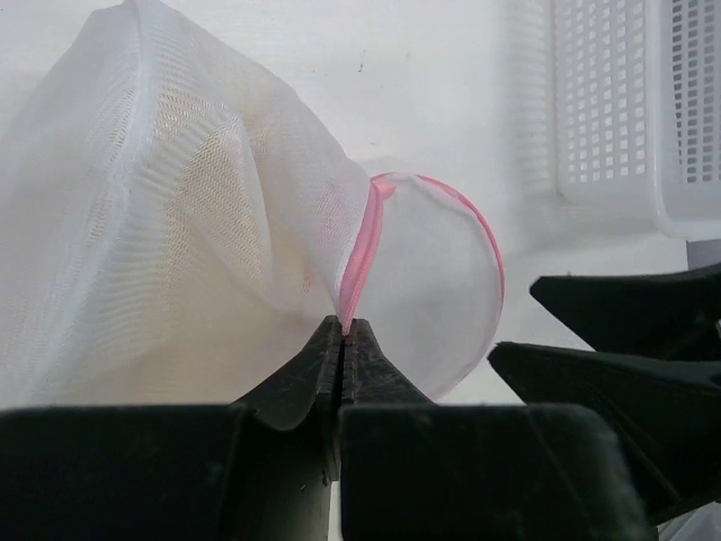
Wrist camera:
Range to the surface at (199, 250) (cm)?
Around 23.8 cm

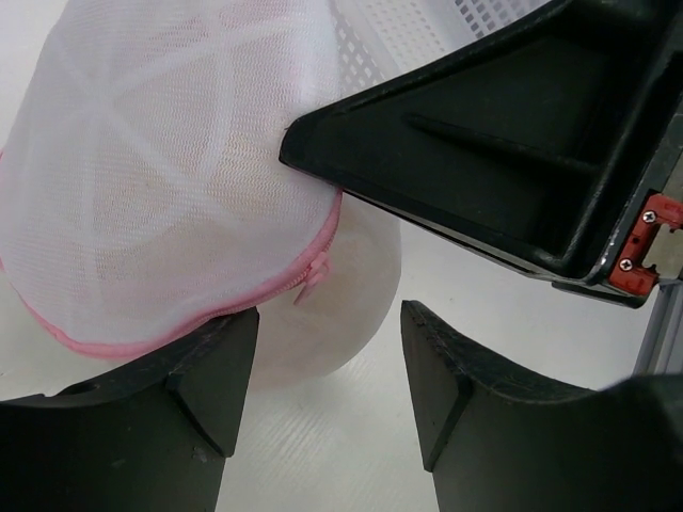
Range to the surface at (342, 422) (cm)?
Around 29.5 cm

